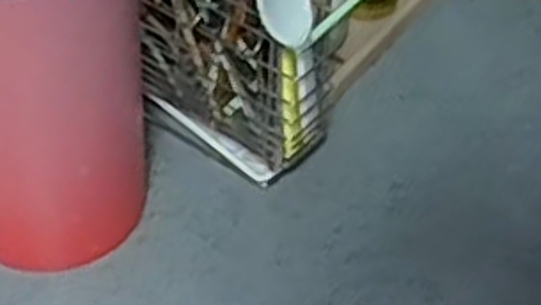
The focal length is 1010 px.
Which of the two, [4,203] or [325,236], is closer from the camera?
[4,203]

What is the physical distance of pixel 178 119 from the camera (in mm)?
735

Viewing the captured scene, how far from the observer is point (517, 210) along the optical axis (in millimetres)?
720

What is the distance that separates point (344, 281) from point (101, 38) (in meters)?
0.23

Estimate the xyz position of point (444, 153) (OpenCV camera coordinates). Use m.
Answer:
(0.129, 0.001, 0.749)

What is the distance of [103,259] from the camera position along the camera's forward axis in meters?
0.67

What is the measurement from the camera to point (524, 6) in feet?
2.84

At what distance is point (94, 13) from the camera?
1.860 ft

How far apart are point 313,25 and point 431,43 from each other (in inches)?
7.81

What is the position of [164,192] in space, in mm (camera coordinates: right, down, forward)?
(-74, 27, 708)

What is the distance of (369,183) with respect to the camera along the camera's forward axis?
0.72 meters

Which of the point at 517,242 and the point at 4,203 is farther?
the point at 517,242

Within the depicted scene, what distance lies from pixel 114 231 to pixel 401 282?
7.44 inches

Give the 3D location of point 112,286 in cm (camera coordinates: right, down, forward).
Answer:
(-10.0, 8.5, 65.3)

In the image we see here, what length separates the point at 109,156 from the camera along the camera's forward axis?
621 mm

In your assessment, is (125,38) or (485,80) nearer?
(125,38)

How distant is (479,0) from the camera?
33.98 inches

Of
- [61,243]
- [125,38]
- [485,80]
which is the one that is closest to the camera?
[125,38]

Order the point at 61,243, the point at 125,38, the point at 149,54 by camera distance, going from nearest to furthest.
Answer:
1. the point at 125,38
2. the point at 61,243
3. the point at 149,54

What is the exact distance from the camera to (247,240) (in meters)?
0.68

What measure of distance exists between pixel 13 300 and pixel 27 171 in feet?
0.28

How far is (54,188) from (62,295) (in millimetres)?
72
